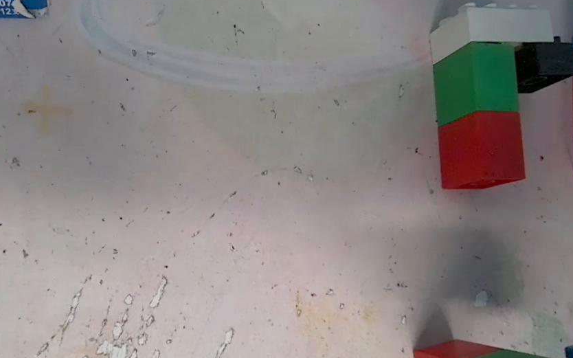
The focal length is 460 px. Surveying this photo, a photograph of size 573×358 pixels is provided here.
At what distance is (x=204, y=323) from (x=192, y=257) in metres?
0.034

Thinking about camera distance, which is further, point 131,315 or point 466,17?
point 466,17

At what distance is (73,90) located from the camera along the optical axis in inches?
9.16

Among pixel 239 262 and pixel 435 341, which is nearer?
pixel 239 262

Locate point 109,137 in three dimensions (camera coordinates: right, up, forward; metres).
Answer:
(-0.095, 0.020, 0.237)

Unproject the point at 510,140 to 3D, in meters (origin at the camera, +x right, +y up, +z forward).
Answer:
(0.129, 0.019, 0.303)

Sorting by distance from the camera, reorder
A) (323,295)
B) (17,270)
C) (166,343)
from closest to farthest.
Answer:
(17,270) < (166,343) < (323,295)

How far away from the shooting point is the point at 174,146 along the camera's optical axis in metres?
0.250

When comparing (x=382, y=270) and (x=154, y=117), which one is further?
(x=382, y=270)

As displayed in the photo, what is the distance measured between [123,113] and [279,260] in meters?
0.115

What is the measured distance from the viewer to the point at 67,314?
0.214 metres

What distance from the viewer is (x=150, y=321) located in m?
0.230

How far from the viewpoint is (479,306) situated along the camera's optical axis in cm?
31.6

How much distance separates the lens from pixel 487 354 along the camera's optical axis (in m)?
0.255

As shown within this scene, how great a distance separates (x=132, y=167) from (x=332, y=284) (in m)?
0.132

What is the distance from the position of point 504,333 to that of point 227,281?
0.192 m

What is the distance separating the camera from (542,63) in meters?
0.322

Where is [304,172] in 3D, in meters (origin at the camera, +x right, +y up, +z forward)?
(0.009, 0.002, 0.280)

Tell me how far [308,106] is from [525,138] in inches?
6.46

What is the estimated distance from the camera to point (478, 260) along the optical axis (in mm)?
321

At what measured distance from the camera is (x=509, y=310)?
325 mm

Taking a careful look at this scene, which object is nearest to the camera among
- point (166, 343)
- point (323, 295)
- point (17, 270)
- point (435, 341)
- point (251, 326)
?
point (17, 270)

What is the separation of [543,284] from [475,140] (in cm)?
11.6
